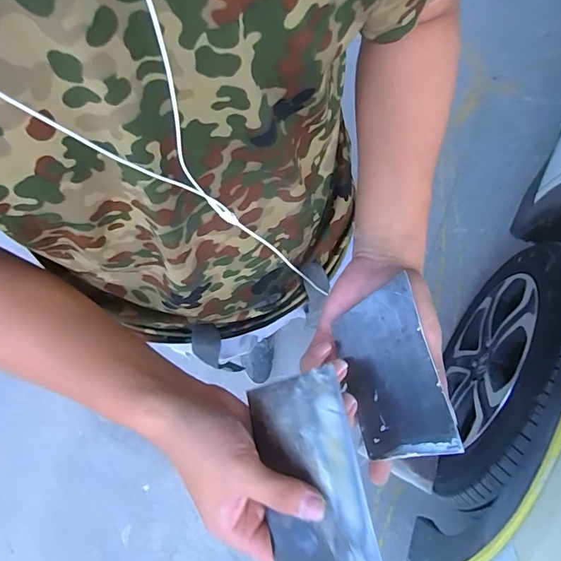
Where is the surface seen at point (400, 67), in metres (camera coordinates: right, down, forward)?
(0.100, -0.178, 0.354)

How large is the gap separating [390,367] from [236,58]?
226mm

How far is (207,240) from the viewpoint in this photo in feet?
1.064

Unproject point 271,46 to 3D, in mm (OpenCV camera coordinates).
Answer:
(-4, -114, 211)

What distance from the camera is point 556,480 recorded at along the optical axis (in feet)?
1.769

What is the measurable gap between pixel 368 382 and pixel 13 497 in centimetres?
136.1

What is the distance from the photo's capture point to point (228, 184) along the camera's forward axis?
11.53 inches

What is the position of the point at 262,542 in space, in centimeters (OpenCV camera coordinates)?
(-1.2, 17.7, 29.0)

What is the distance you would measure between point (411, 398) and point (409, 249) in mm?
116

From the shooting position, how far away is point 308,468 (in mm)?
296

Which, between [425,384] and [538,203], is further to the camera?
[538,203]

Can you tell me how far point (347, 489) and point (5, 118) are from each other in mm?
279

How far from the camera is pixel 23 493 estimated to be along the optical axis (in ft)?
4.148

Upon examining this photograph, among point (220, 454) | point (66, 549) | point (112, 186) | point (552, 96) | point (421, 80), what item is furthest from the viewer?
point (552, 96)

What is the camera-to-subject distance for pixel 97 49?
17.8 cm

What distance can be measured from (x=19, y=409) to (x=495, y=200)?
1657 mm

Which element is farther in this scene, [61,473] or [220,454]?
[61,473]

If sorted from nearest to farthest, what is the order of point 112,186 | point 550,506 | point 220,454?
1. point 112,186
2. point 220,454
3. point 550,506

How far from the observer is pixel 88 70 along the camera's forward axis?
0.182m

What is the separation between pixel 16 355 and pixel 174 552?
111.7cm

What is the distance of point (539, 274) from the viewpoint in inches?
34.55

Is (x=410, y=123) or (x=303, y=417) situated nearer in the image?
(x=303, y=417)

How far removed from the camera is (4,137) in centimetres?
20.0
